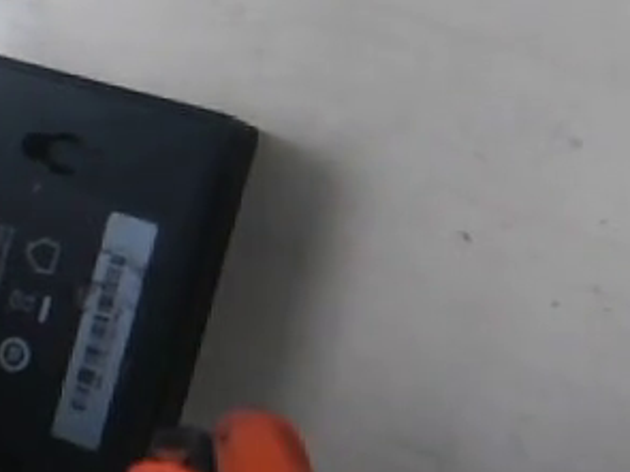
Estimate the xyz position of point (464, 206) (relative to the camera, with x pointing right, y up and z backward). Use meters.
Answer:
(0.026, 0.005, -0.186)

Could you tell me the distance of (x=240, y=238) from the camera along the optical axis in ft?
0.639

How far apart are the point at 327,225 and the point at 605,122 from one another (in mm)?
50

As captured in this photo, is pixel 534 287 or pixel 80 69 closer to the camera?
pixel 534 287

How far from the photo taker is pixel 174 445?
0.110 meters

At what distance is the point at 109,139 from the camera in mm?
173

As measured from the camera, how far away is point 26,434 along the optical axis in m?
0.176

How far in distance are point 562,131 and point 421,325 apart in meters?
0.041

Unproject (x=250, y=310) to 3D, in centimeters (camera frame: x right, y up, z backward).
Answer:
(-1.2, -1.4, -19.4)

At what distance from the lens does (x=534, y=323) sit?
0.183 m

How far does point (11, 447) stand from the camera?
6.93 inches

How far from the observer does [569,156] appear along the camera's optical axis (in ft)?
0.599

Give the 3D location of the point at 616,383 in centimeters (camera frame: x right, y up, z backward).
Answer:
(4.9, -2.4, -18.0)

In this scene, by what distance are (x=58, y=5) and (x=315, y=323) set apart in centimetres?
8.1

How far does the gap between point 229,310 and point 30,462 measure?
4.5cm

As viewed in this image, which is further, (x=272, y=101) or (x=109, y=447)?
(x=272, y=101)

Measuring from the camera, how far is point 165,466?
0.103 metres

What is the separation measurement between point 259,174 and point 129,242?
0.108 feet

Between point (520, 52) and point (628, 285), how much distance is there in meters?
0.043

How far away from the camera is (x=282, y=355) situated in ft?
0.632

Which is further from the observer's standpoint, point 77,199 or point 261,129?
point 261,129
